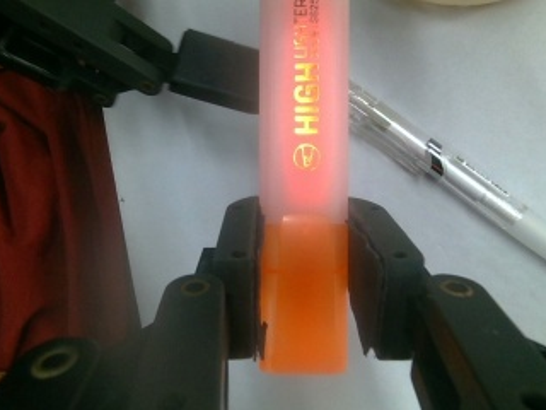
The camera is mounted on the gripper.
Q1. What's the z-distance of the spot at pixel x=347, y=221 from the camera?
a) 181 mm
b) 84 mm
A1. b

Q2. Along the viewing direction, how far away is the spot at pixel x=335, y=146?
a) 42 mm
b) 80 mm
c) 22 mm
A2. b

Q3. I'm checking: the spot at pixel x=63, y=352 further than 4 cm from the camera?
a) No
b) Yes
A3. b

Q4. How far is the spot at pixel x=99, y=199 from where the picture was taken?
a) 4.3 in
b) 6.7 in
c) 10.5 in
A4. c

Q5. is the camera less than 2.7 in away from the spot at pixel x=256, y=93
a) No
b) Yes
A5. a

